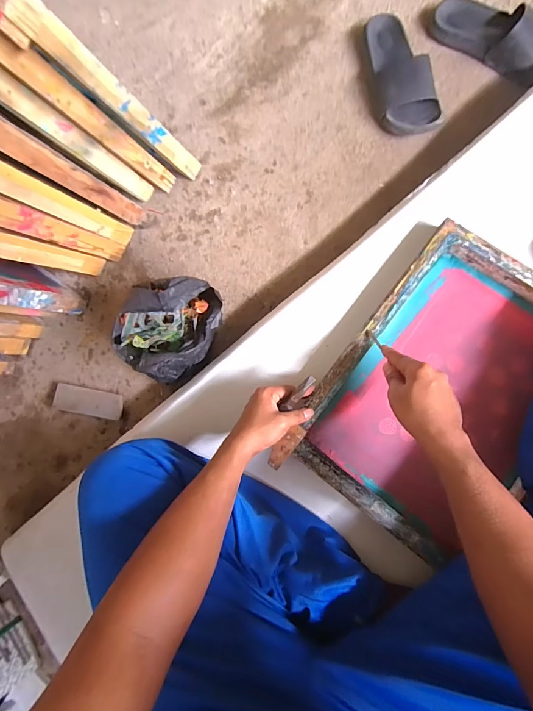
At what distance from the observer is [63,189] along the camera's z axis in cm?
55.5

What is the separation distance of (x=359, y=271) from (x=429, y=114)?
35.8cm

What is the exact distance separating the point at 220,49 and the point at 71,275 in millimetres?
589

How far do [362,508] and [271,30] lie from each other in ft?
3.183

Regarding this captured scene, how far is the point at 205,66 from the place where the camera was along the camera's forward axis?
0.789 metres

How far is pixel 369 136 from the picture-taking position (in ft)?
2.365

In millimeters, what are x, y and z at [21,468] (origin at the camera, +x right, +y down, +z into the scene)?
(-481, 224, 703)

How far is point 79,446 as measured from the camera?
2.298ft

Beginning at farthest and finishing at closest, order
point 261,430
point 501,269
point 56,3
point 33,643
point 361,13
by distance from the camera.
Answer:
1. point 56,3
2. point 361,13
3. point 33,643
4. point 501,269
5. point 261,430

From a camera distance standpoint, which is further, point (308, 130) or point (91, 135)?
point (308, 130)

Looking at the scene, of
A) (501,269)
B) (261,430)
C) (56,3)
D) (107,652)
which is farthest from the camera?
(56,3)

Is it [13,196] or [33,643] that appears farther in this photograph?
[33,643]

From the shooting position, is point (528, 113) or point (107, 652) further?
point (528, 113)

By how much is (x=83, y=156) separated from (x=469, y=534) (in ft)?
2.472

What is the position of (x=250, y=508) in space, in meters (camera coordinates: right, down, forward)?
(-0.023, 0.220, 0.505)

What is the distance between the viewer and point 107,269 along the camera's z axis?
2.450 feet

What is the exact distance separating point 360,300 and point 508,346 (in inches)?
9.67

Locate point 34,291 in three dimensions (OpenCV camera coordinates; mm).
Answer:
(-399, -108, 621)

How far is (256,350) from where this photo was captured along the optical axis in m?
0.630

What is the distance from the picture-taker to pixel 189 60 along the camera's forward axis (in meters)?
0.793

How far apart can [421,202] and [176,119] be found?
1.794 feet

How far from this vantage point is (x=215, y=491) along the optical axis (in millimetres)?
442

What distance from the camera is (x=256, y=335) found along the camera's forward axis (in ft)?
2.081
